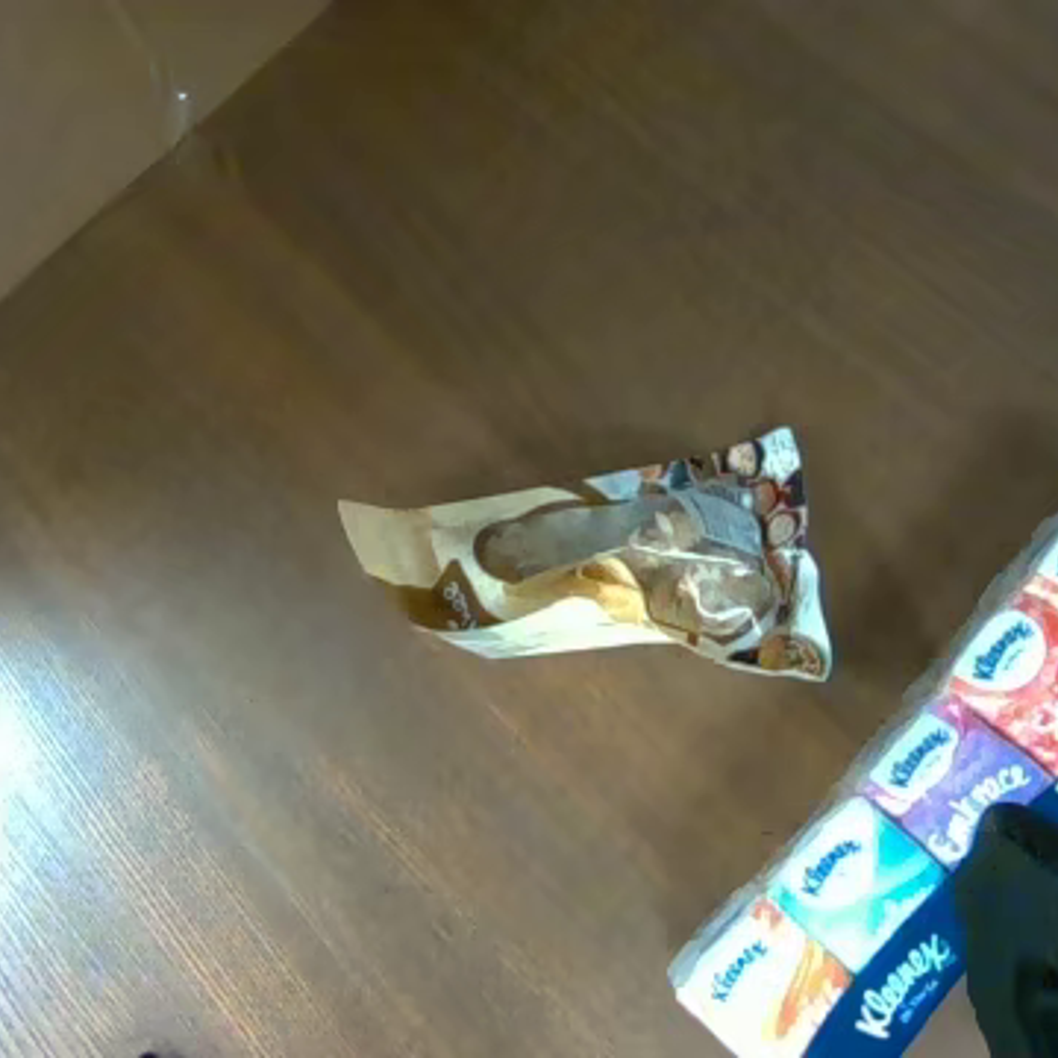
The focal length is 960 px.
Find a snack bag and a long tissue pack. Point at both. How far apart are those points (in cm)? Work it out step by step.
Snack bag: at (650, 553), depth ≈ 41.1 cm
Long tissue pack: at (815, 971), depth ≈ 35.6 cm
Difference in the image plane ≈ 16.4 cm
Depth difference = 41.1 - 35.6 = 5.5 cm
Total distance = sqrt(difference in the image plane^2 + depth difference^2) = sqrt(16.4^2 + 5.5^2) = 17.3 cm
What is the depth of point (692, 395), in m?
0.478
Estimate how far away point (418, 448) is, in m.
0.487
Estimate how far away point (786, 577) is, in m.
0.414
